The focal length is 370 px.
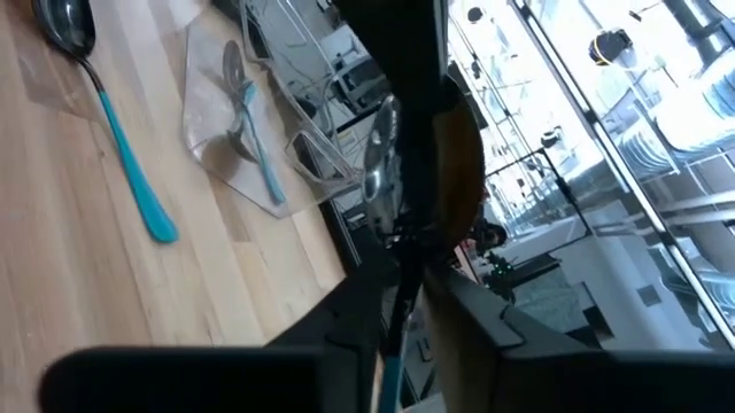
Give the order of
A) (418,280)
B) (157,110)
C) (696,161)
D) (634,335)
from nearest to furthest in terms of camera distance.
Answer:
1. (418,280)
2. (157,110)
3. (696,161)
4. (634,335)

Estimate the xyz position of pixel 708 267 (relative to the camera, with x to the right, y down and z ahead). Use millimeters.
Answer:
(3114, 537, 3393)

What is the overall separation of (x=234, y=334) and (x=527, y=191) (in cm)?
391.0

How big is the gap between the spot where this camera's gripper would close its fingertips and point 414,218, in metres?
0.02

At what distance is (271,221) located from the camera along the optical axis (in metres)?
0.40

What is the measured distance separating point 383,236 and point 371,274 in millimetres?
34

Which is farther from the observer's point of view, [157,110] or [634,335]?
[634,335]

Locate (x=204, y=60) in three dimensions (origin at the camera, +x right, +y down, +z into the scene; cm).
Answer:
(-18.3, -16.8, 41.8)

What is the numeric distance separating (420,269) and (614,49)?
424.3 cm

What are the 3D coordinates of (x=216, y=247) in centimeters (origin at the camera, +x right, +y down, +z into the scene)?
(-12.0, 3.0, 29.7)

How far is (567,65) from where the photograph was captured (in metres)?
3.73

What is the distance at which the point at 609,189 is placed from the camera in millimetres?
3704

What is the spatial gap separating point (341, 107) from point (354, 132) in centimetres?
29.4

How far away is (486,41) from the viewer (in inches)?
160.49

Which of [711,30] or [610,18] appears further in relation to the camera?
[610,18]

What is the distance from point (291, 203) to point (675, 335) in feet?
14.62

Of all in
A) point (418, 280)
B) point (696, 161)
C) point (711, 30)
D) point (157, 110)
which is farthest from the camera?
point (696, 161)

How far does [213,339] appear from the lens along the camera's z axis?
0.25m

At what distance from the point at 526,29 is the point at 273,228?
4.38m

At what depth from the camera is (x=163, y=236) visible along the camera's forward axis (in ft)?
0.81

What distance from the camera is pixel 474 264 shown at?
3.33m

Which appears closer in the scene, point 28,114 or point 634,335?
point 28,114

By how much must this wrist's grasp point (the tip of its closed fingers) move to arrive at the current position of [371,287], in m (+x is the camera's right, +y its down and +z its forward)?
(-0.010, -0.001, -0.025)

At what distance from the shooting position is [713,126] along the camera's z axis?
2864mm

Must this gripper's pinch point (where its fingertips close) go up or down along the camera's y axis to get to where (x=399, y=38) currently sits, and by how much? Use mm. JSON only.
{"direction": "up", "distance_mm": 70}

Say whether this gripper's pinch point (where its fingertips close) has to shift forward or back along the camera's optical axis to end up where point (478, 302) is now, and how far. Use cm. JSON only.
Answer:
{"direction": "back", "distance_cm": 3.4}

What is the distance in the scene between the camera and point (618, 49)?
337.4cm
